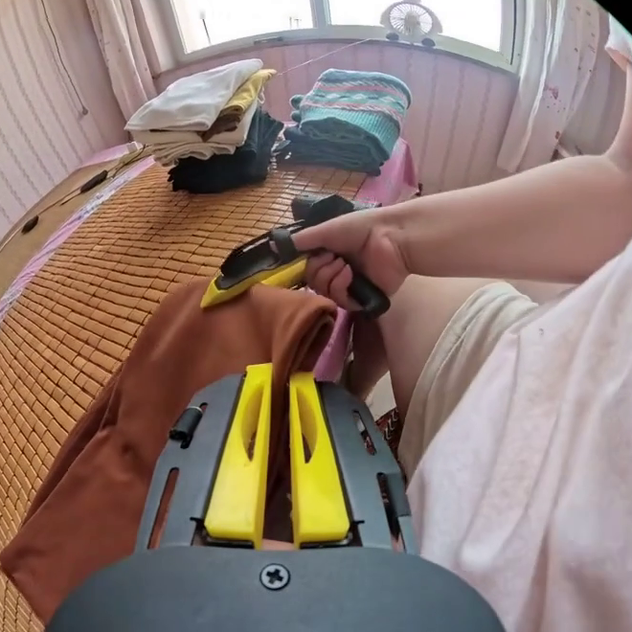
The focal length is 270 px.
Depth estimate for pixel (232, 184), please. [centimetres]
Around 71.6 centimetres.

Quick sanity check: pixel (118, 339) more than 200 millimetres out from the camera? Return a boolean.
True

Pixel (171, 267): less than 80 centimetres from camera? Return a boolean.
True

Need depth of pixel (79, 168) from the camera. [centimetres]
Around 127.0 centimetres.

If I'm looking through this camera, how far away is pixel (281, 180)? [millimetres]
Around 734 millimetres.

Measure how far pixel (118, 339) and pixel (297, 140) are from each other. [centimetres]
Around 71.6 centimetres.

